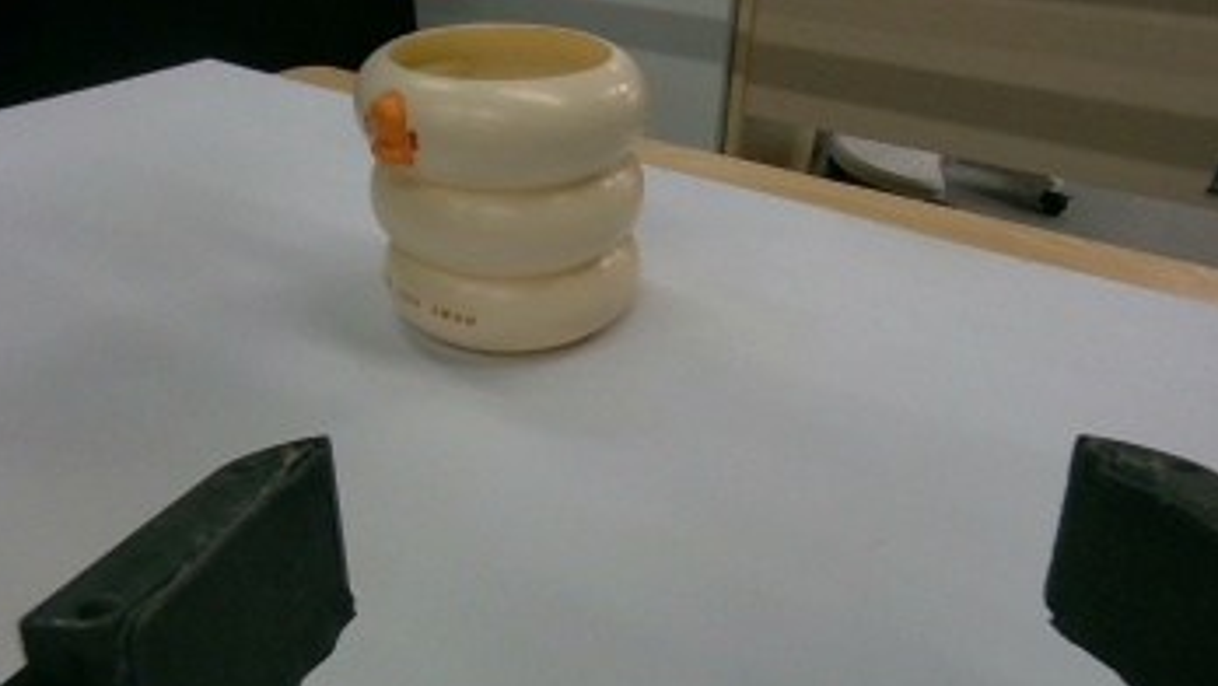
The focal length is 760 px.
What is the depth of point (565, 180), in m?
0.26
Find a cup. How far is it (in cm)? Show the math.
Location: (505, 187)
Edges: (372, 189), (642, 189)
Size in the image = 642 - 372 = 270 px
Physical size ≈ 9.6 cm
Distance from the camera = focal length × physical size / size in the image = 760 × 9.6 / 270 = 27.0 cm
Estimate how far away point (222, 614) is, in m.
0.07
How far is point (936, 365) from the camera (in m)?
0.30
